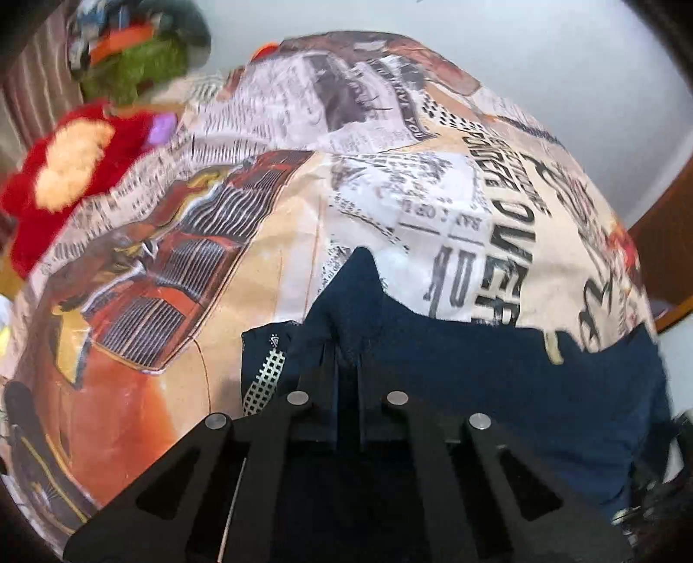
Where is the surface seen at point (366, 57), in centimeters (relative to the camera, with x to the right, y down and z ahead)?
(3.1, -37.5, 33.6)

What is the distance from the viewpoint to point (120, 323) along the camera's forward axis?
0.384 feet

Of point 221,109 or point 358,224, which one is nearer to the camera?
point 358,224

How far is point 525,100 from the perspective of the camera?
2.843 ft

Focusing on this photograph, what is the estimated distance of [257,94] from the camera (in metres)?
0.280

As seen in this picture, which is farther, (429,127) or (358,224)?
(429,127)

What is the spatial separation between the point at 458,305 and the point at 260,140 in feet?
0.822

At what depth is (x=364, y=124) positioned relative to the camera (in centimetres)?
29.4

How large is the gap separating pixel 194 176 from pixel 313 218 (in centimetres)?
12.0

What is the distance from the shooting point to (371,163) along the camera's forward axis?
207 mm

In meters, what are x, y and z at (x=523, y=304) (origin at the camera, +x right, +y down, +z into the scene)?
(0.143, 0.021, 0.182)

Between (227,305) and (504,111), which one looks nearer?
(227,305)

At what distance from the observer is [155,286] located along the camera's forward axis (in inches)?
5.77

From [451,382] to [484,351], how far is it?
3.6cm

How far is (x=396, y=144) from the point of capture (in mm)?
294

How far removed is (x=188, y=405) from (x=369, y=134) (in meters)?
0.327

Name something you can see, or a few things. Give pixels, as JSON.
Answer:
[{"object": "red plush toy", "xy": [64, 173]}]

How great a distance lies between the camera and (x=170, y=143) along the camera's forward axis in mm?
214
